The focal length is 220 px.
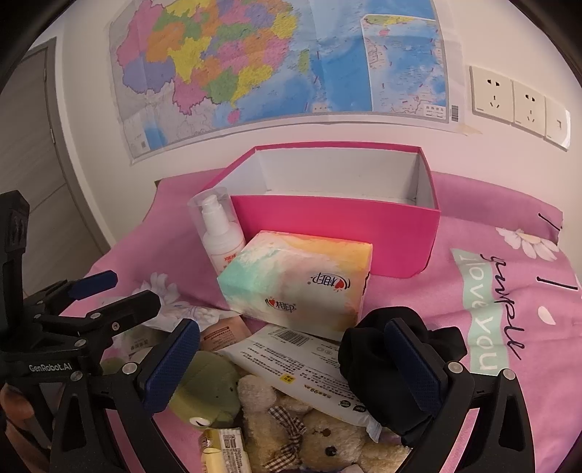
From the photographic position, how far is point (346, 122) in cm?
32.9

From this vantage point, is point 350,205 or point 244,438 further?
point 350,205

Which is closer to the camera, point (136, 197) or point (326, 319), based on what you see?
point (326, 319)

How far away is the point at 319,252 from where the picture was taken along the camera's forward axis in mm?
199

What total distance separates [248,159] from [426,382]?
38.0cm

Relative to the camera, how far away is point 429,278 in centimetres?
21.6

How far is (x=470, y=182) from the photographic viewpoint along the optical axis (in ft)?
0.922

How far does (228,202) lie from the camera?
213 millimetres

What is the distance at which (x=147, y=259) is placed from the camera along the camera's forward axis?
13.36 inches

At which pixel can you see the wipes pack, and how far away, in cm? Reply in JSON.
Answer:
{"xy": [298, 360], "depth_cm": 14.6}

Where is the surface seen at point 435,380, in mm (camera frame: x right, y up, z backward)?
(50, -44, -58)

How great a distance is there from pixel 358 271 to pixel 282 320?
0.078 meters

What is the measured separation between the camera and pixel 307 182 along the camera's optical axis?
0.382 meters

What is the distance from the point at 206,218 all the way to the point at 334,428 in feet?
0.662

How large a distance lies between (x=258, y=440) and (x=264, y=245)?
17.1cm

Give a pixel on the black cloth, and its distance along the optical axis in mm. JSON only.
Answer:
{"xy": [367, 349], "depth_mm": 107}

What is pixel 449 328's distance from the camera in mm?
127

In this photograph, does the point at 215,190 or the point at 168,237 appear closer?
the point at 215,190

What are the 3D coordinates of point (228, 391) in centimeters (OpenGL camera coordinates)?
(-3.9, -8.3, -11.5)
